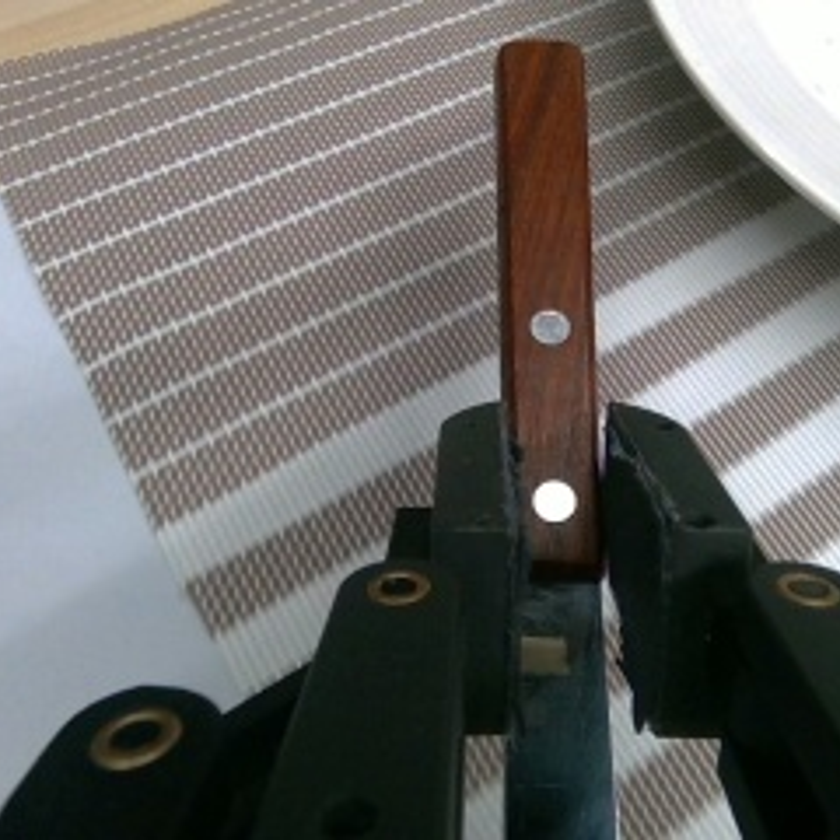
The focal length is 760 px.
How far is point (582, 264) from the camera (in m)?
0.097
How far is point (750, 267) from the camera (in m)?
0.171
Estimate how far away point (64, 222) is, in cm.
16.2
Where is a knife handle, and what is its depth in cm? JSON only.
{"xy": [547, 397], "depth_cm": 9.4}
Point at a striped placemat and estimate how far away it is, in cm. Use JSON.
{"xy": [246, 152], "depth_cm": 17.3}
